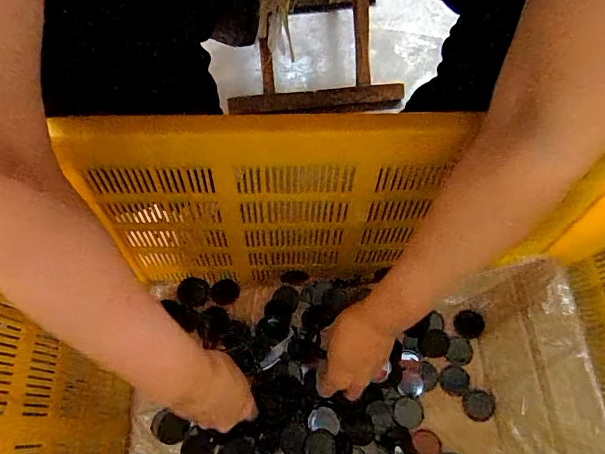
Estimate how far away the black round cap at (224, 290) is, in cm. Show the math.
Endpoints: (209, 292), (240, 292)
Actual size: about 3.9 cm
Apparent size = 240 - 209 = 31 px
Focal length: about 430 px
Distance = focal length * actual size / apparent size = 430 * 3.9 / 31 = 54.1 cm
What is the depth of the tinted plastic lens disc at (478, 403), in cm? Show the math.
Endpoints: (462, 405), (495, 405)
Actual size: about 3.9 cm
Apparent size = 495 - 462 = 33 px
Distance = focal length * actual size / apparent size = 430 * 3.9 / 33 = 50.8 cm
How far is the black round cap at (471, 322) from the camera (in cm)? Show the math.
Endpoints: (452, 324), (485, 324)
Actual size: about 4.0 cm
Apparent size = 485 - 452 = 33 px
Distance = focal length * actual size / apparent size = 430 * 4.0 / 33 = 52.1 cm
